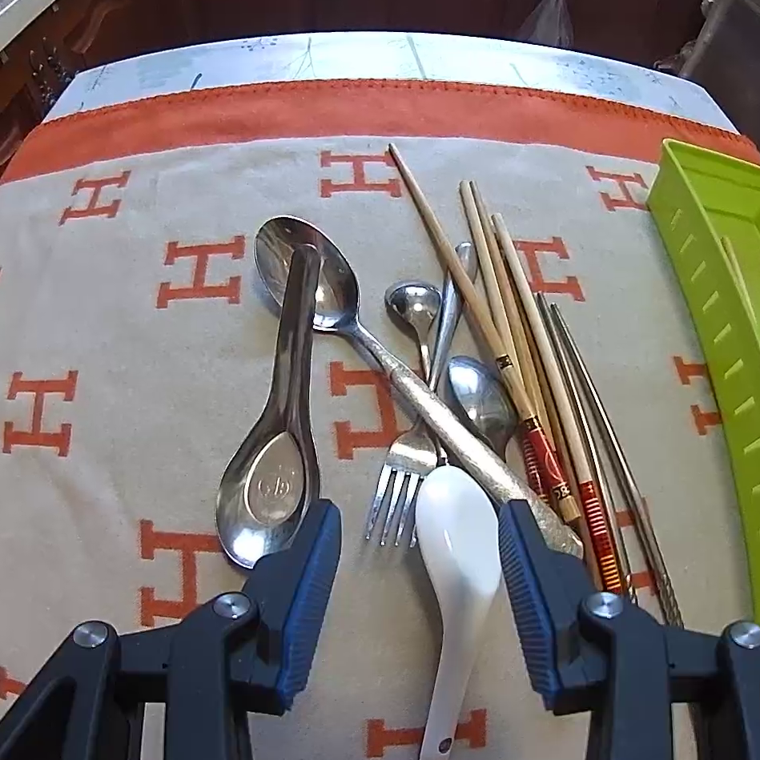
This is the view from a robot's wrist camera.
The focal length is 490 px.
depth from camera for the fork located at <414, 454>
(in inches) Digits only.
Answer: 7.9
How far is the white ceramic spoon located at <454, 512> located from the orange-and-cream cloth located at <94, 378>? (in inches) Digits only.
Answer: 7.0
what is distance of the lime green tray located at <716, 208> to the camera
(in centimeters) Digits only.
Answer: 29.9
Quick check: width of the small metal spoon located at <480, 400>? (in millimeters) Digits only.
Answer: 24
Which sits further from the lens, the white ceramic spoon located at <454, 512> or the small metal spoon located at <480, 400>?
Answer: small metal spoon
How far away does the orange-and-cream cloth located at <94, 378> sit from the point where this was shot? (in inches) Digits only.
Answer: 7.9
